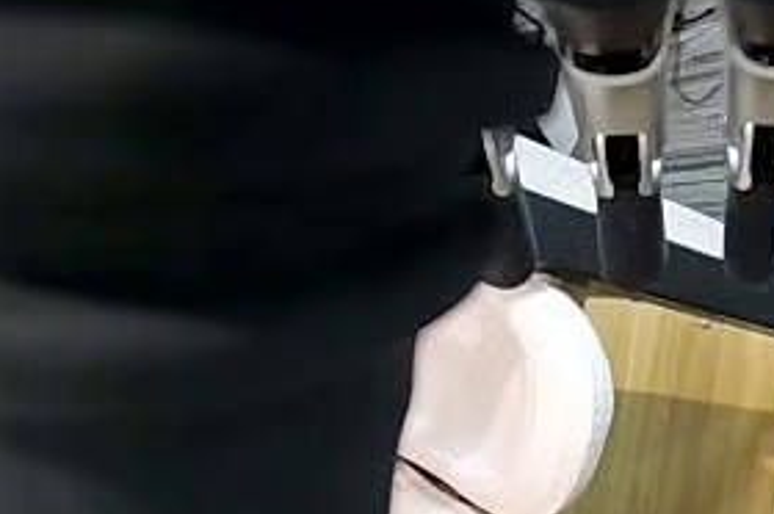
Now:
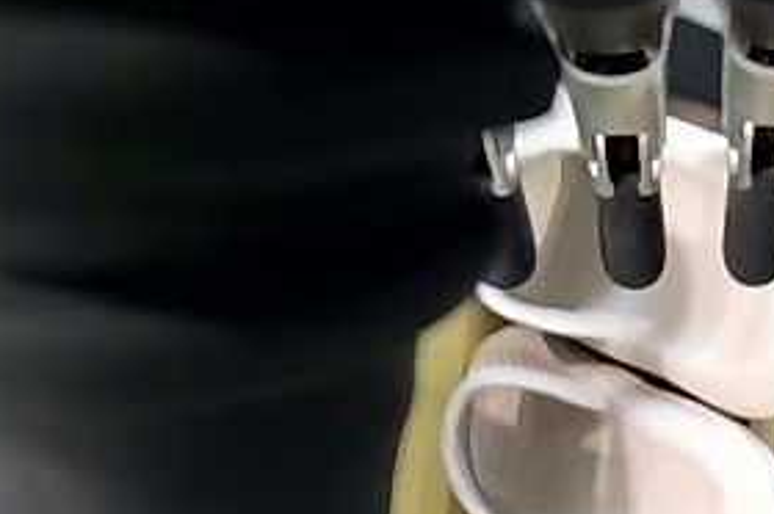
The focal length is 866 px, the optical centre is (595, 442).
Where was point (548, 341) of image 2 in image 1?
hidden
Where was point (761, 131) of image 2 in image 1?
on the gripper
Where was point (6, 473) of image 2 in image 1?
on the gripper
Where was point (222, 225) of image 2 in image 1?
on the gripper
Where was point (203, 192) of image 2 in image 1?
on the gripper
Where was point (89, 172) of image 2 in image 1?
on the gripper
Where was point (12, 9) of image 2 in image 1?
on the gripper
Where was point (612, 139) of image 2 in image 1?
on the gripper
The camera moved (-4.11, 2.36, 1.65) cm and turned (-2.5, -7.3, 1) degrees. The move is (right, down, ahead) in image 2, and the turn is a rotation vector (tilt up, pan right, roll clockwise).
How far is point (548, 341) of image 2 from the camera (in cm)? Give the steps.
Same point in image 1: hidden, so can't triangulate
Depth by eye: about 38.0 cm
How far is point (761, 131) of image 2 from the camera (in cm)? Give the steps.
Same point in image 1: it moves with the camera, so can't triangulate
Depth by eye: about 14.7 cm
